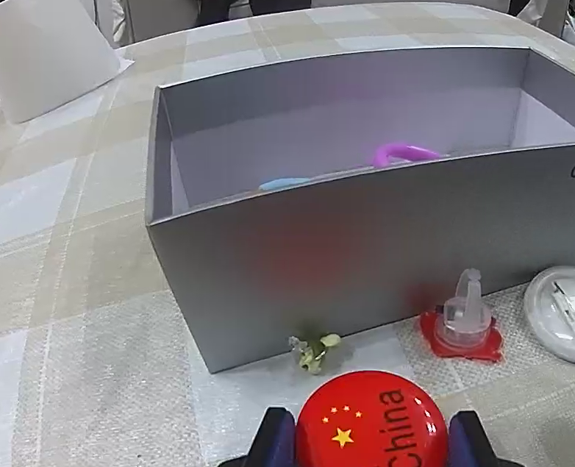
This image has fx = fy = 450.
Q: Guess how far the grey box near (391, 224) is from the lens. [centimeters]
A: 12.3 cm.
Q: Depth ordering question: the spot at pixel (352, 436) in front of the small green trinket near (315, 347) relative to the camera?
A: Yes.
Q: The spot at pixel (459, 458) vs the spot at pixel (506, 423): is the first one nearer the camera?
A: Yes.
